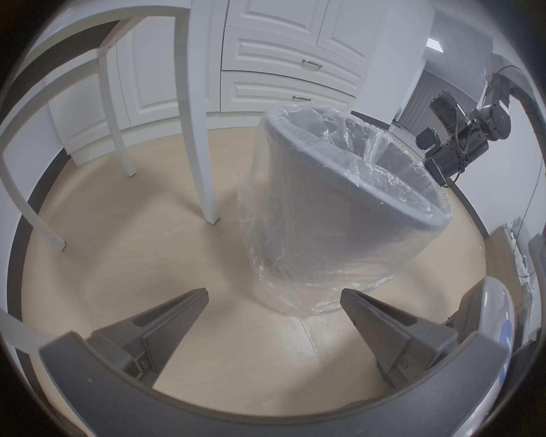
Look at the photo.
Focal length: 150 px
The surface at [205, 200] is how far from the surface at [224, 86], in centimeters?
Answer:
55.7 centimetres
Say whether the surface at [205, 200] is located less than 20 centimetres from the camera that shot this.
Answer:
no
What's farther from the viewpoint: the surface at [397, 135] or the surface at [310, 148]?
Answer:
the surface at [397, 135]
